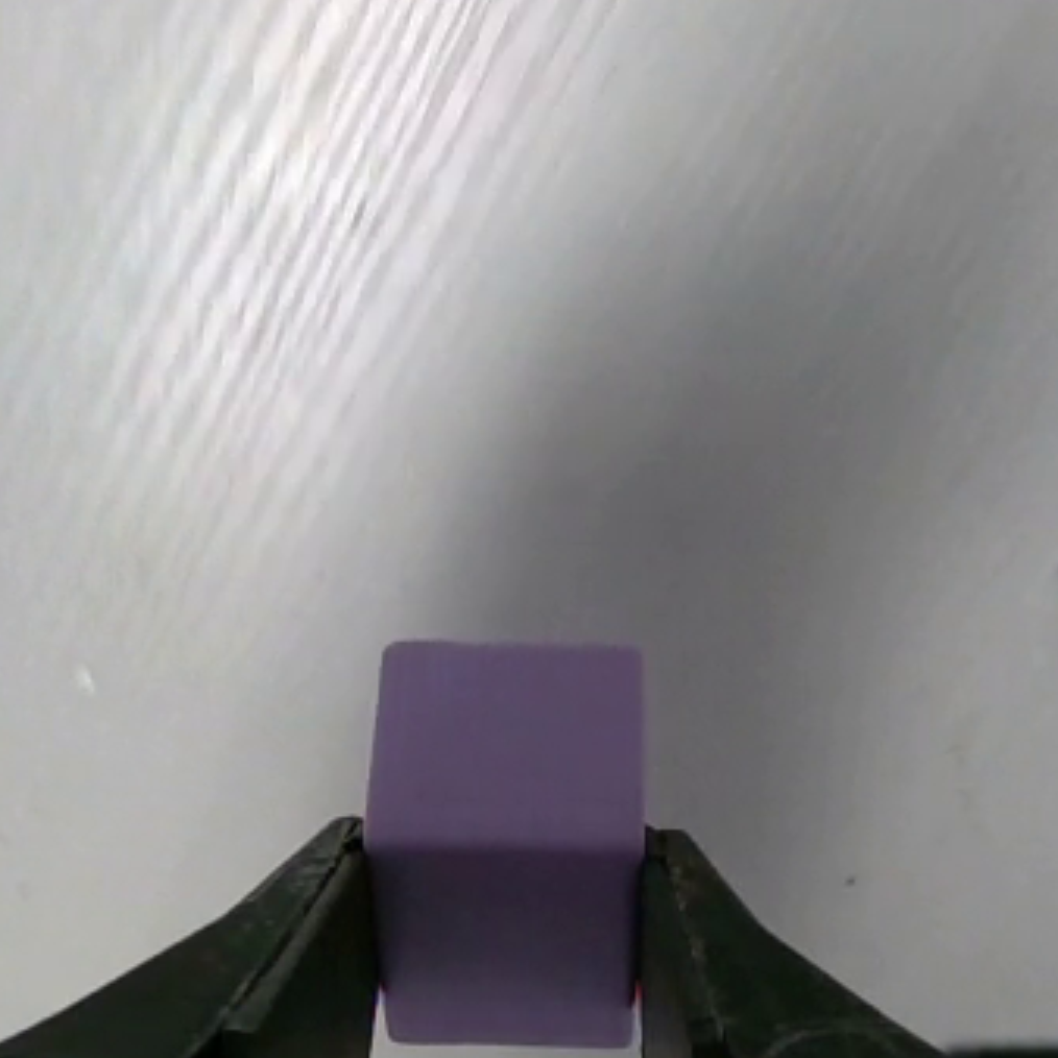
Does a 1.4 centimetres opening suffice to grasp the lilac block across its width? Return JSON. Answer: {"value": false}
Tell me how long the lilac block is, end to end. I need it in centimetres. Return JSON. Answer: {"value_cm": 4.8}
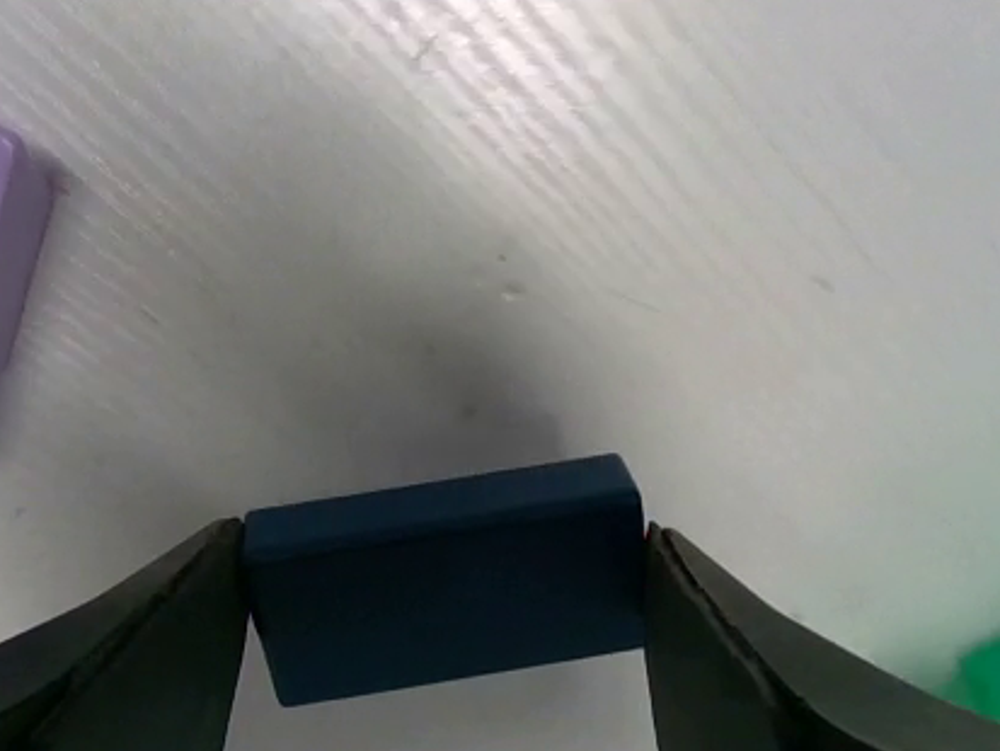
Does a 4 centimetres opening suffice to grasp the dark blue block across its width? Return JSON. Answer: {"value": true}
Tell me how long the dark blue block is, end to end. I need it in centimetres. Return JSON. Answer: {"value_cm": 5.7}
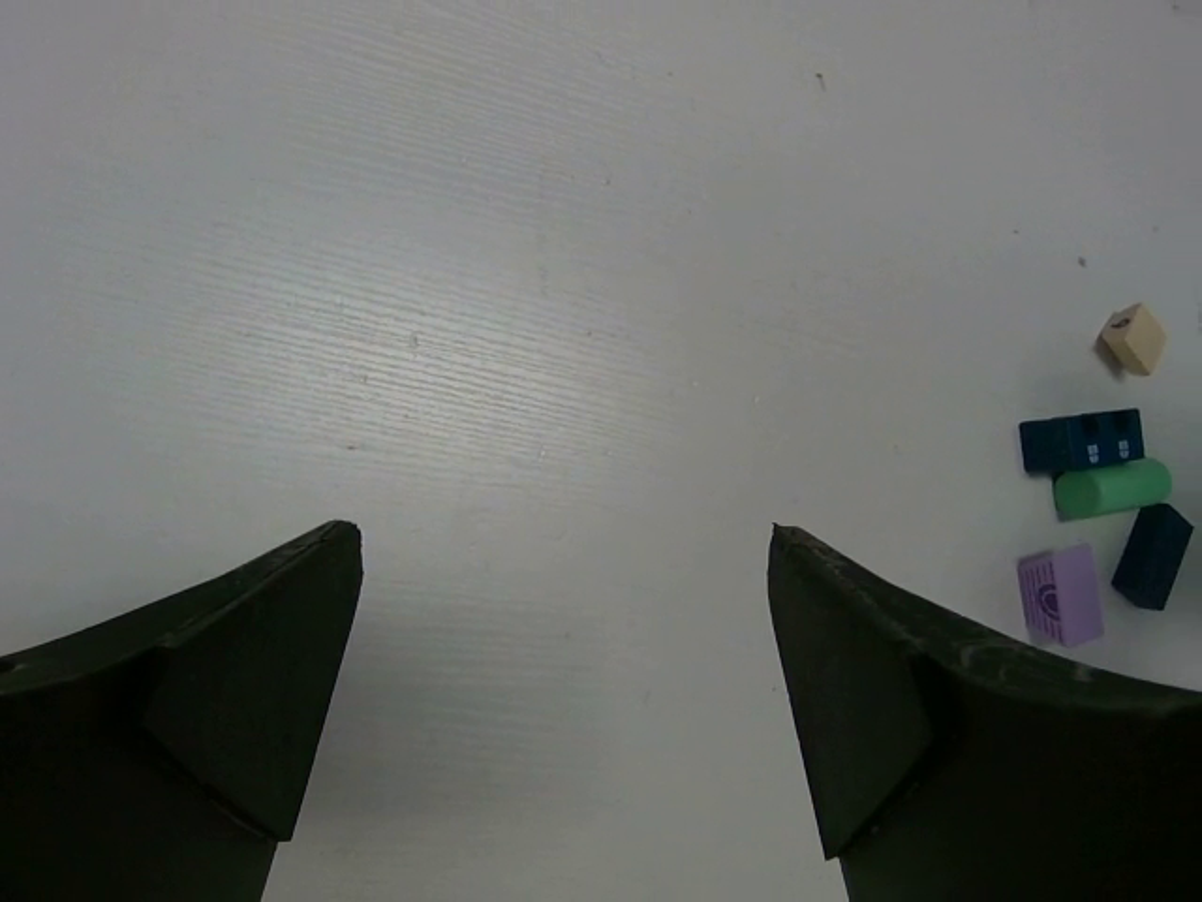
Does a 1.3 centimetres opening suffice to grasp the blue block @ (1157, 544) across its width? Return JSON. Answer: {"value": false}
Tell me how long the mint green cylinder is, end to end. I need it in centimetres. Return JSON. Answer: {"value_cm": 6.7}
